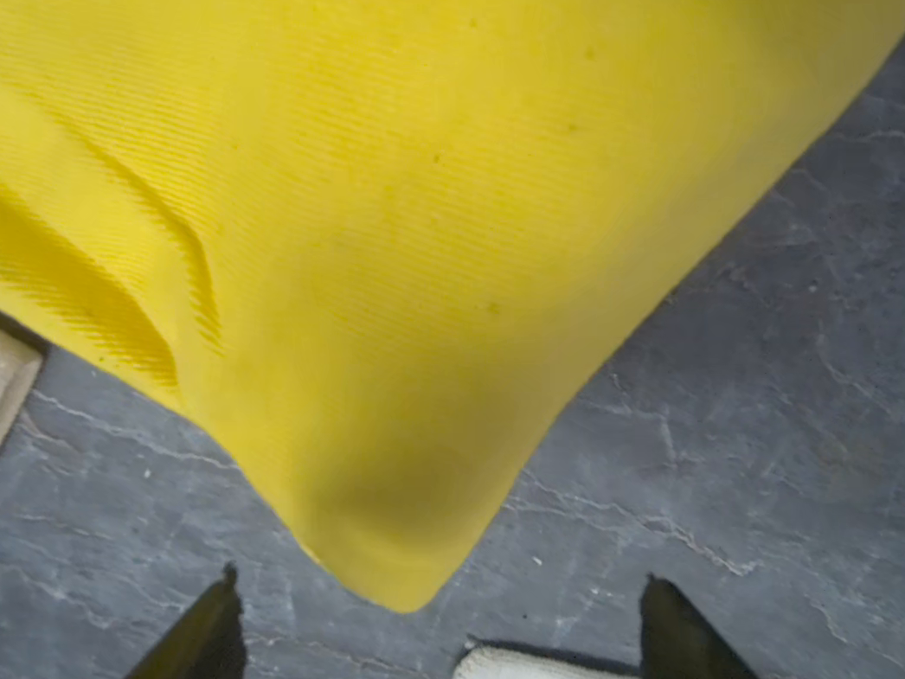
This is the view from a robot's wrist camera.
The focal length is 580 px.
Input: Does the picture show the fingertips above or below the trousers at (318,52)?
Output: The fingertips appear below the trousers at (318,52) in the picture.
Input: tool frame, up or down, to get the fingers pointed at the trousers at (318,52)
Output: Go up.
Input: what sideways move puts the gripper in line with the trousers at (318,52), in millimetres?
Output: I'd say 20 millimetres to the left.
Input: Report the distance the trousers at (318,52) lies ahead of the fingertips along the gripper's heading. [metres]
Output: Roughly 0.046 metres ahead of the tips.
